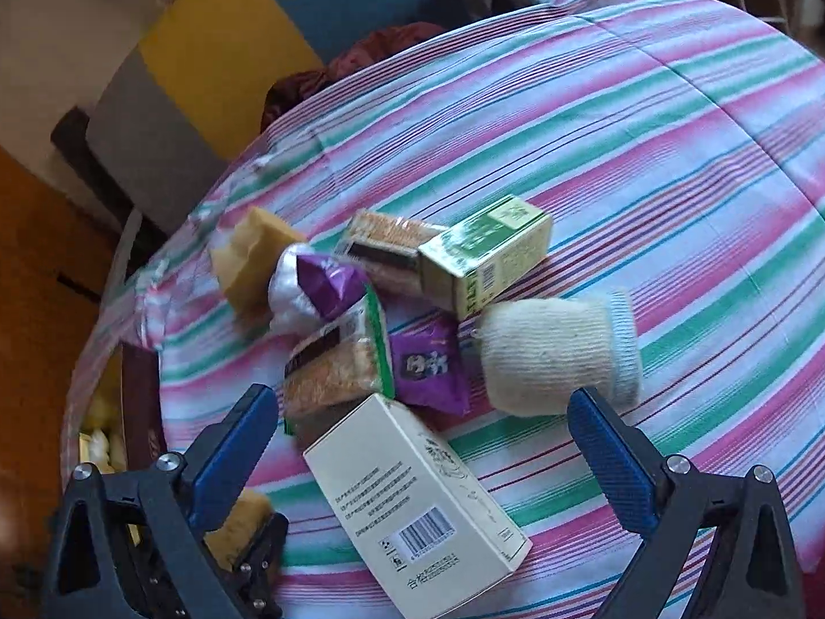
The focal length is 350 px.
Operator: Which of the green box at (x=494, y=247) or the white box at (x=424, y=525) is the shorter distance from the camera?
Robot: The white box
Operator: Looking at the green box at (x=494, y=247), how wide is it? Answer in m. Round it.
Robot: 0.04 m
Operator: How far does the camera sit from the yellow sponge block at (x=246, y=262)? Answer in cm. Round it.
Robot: 25 cm
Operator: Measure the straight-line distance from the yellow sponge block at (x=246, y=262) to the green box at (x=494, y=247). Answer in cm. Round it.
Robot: 19 cm
